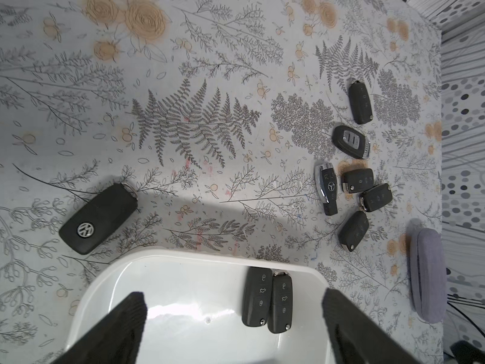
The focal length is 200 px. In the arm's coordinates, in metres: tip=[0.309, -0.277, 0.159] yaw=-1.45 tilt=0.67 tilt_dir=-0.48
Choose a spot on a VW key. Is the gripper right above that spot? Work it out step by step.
VW key: at (98, 219)
Going straight down, the gripper lands at: (177, 241)
Error right in the image ≈ -0.074 m
Error up in the image ≈ 0.027 m
Image right, in the arm's axes = (cos(yaw), sin(yaw)) = (cos(-1.45), sin(-1.45)) = (0.121, -0.993)
Image up, in the arm's axes = (-sin(yaw), cos(yaw)) = (0.993, 0.121)
Move = error right * image right + error up * image up = -0.074 * (0.121, -0.993) + 0.027 * (0.993, 0.121) = (0.018, 0.077) m
Goal = tip + move = (0.309, -0.277) + (0.018, 0.077) = (0.327, -0.200) m
Distance to move = sqrt(0.018^2 + 0.077^2) = 0.079 m
Lined up (within 0.02 m)? 0.079 >= 0.02, so no
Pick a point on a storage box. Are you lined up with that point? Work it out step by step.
Storage box: at (182, 293)
Going straight down, the gripper lands at: (177, 241)
Error right in the image ≈ 0.005 m
Error up in the image ≈ -0.053 m
Image right, in the arm's axes = (cos(yaw), sin(yaw)) = (cos(-1.45), sin(-1.45)) = (0.121, -0.993)
Image up, in the arm's axes = (-sin(yaw), cos(yaw)) = (0.993, 0.121)
Move = error right * image right + error up * image up = 0.005 * (0.121, -0.993) + (-0.053) * (0.993, 0.121) = (-0.052, -0.011) m
Goal = tip + move = (0.309, -0.277) + (-0.052, -0.011) = (0.257, -0.288) m
Distance to move = sqrt((-0.052)^2 + (-0.011)^2) = 0.053 m
Lined up (within 0.02 m)? 0.053 >= 0.02, so no
